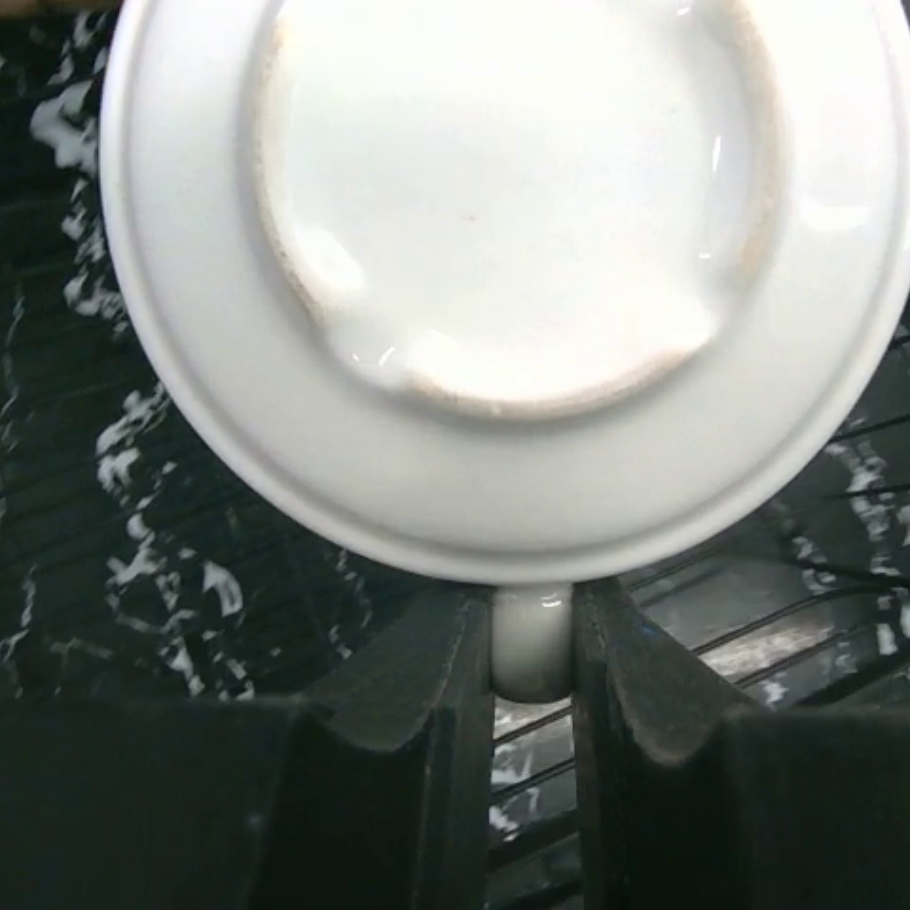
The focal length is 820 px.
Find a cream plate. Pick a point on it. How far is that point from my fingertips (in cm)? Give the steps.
Where the fingertips would meet: pixel (533, 560), depth ≈ 14.9 cm
Cream plate: pixel (512, 228), depth ≈ 9.4 cm
Ahead = object depth - fingertip depth = 9.4 - 14.9 = -5.5 cm
Right of the fingertips ≈ -0.1 cm
Down from the fingertips ≈ -4.5 cm
Total distance = sqrt(ahead^2 + right^2 + down^2) = sqrt((-5.5)^2 + (-0.1)^2 + (-4.5)^2) = 7.1 cm
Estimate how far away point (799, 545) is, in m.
0.40
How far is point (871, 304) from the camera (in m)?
0.10
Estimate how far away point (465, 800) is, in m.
0.08
